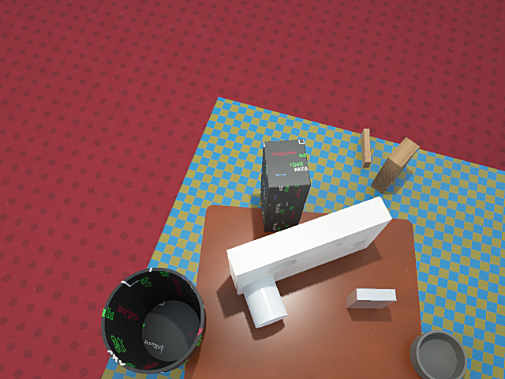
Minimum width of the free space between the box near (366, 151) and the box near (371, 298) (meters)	0.180
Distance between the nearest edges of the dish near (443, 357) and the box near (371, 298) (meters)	0.049
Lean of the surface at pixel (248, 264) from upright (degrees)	90
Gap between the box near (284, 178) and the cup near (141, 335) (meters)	0.117
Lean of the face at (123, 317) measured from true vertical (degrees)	6
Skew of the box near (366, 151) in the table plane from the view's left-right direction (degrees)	86
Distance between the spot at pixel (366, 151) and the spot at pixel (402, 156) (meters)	0.079
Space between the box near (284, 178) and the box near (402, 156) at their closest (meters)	0.110
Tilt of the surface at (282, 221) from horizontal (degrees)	90
